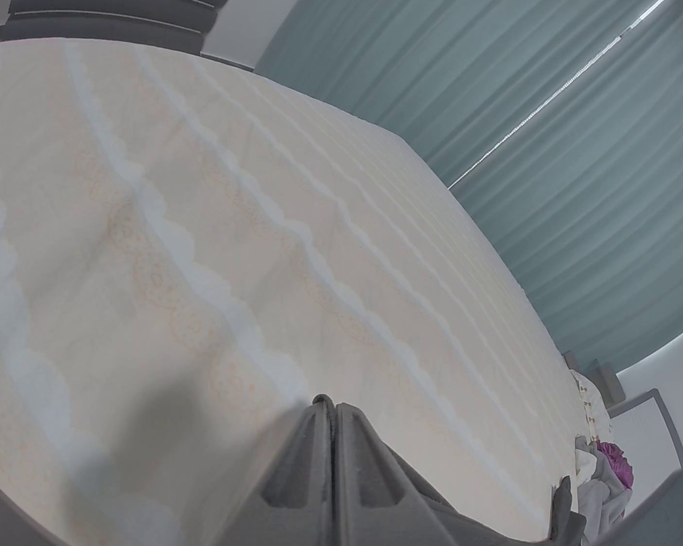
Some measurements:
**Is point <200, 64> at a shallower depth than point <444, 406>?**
nope

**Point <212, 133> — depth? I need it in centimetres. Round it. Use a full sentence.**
The z-distance from the camera to point <212, 133> is 18 centimeters.

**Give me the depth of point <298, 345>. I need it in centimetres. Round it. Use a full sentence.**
Point <298, 345> is at a depth of 12 centimeters.

